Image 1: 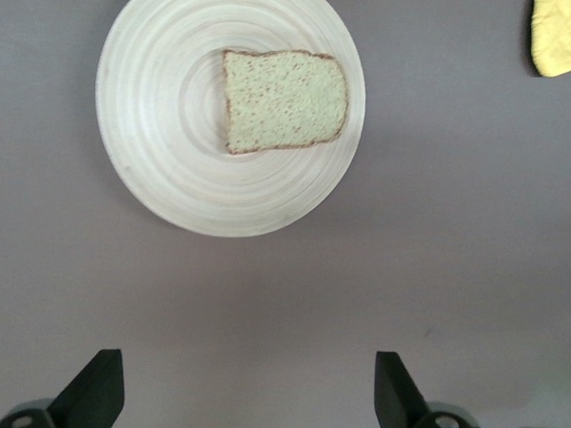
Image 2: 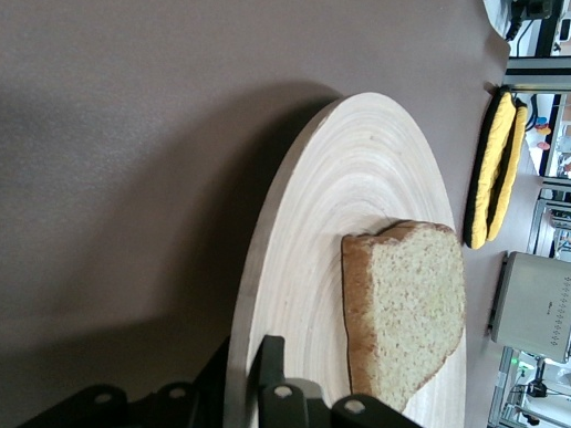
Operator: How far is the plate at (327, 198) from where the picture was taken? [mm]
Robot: ~209 millimetres
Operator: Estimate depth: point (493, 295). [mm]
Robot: ~1089 millimetres
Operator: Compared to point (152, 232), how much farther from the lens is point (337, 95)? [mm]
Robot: ~98 millimetres
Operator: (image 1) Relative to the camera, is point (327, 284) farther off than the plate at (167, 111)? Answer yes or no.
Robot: yes
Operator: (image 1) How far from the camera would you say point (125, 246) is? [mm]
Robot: ~527 millimetres
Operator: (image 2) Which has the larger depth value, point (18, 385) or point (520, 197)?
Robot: point (520, 197)
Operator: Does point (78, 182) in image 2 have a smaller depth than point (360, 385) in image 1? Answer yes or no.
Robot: yes
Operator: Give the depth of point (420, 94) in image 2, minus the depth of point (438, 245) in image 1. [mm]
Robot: -275 millimetres
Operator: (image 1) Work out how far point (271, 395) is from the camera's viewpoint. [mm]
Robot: ~638 millimetres
